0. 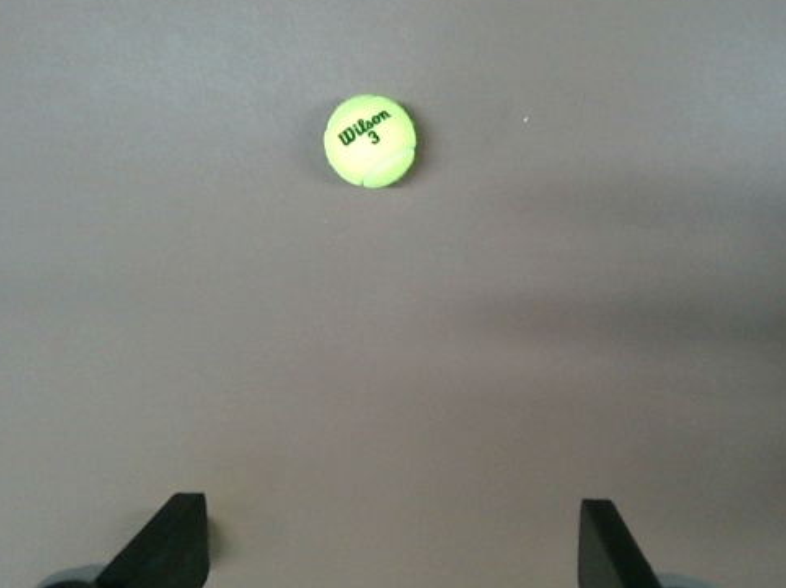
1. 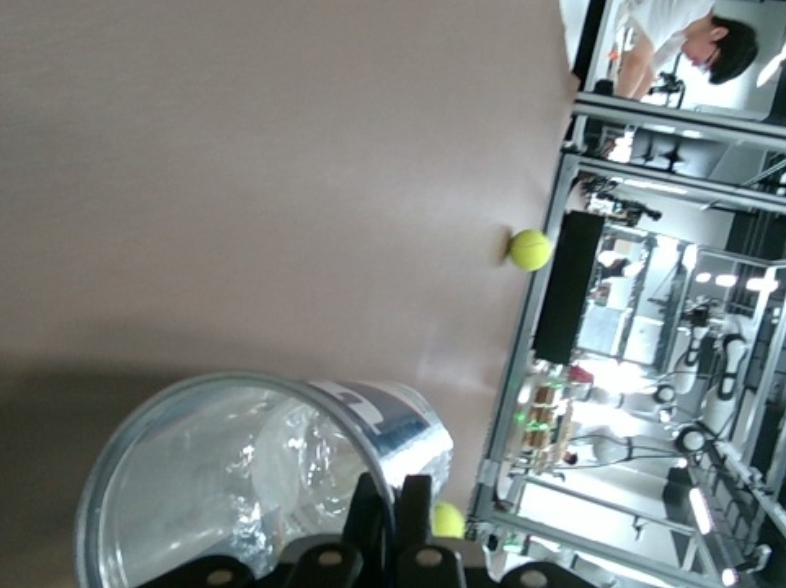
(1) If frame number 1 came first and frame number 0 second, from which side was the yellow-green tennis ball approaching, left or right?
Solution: right
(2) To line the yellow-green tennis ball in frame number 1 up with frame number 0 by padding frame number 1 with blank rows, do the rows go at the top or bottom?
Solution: bottom
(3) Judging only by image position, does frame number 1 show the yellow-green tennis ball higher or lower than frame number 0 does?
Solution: lower
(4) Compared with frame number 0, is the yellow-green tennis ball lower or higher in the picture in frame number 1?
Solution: lower
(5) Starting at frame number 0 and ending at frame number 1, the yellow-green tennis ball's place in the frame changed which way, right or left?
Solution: right
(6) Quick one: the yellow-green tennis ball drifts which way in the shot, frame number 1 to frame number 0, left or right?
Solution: left
